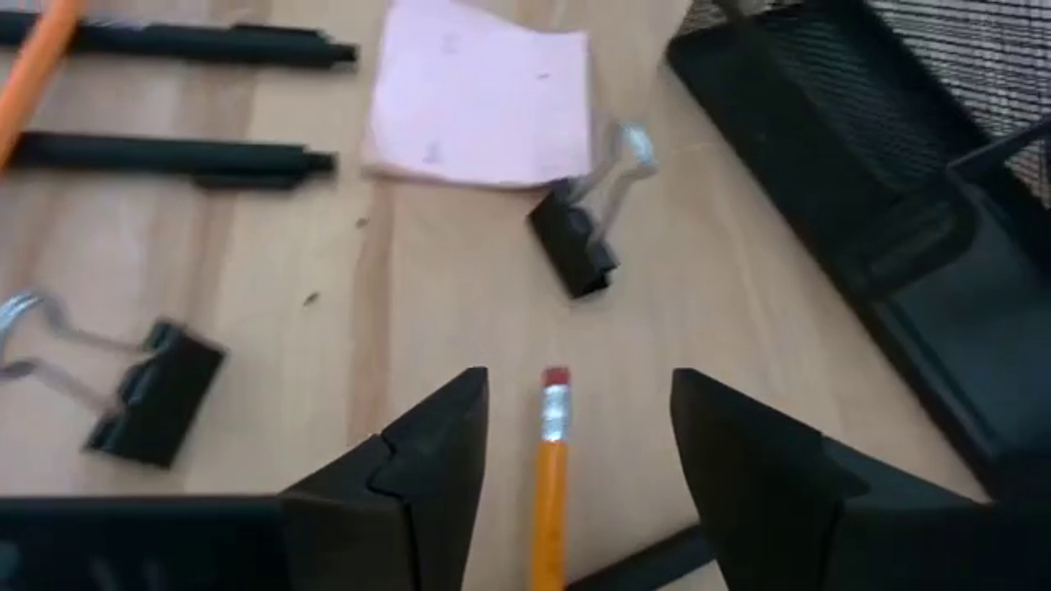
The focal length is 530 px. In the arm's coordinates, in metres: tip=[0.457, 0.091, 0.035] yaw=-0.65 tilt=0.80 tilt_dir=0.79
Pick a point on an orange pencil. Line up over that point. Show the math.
Orange pencil: pixel (550, 476)
Going straight down, the gripper lands at: (549, 422)
Gap right in the picture ≈ 0.001 m
Gap up in the picture ≈ -0.014 m
Picture right, in the arm's axes = (cos(yaw), sin(yaw)) = (cos(-0.65), sin(-0.65)) = (0.796, -0.605)
Picture up, in the arm's axes = (-sin(yaw), cos(yaw)) = (0.605, 0.796)
Move = gap right × picture right + gap up × picture up = 0.001 × (0.796, -0.605) + (-0.014) × (0.605, 0.796) = (-0.008, -0.012) m
New position = tip + move = (0.457, 0.091) + (-0.008, -0.012) = (0.449, 0.079) m
Length of the move = √((-0.008)² + (-0.012)²) = 0.014 m
Already lined up (within 0.02 m)? 0.014 < 0.02, so yes
